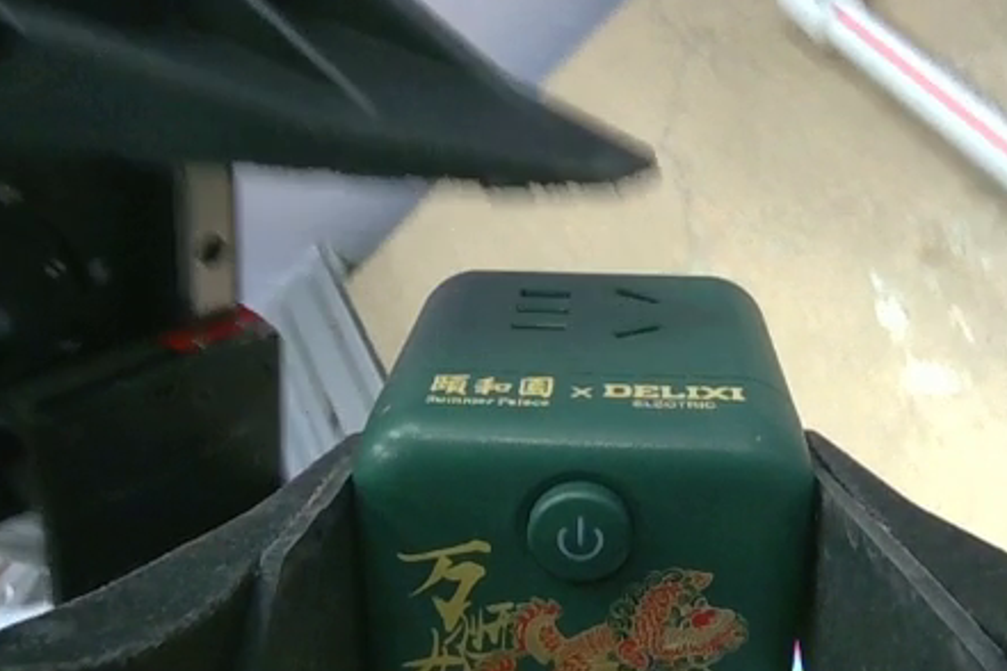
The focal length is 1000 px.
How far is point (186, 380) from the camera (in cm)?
18.3
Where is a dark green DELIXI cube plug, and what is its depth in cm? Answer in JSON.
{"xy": [585, 484], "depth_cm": 11.2}
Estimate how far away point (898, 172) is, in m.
0.505
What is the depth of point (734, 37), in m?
0.590
